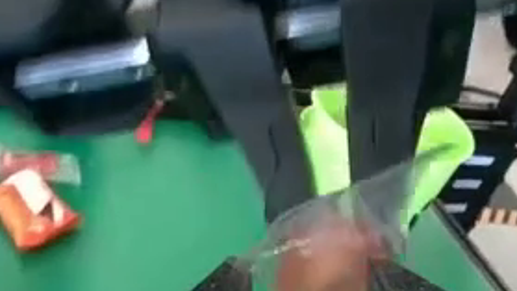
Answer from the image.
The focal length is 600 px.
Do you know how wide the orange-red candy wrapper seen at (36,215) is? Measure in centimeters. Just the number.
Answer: 4.3
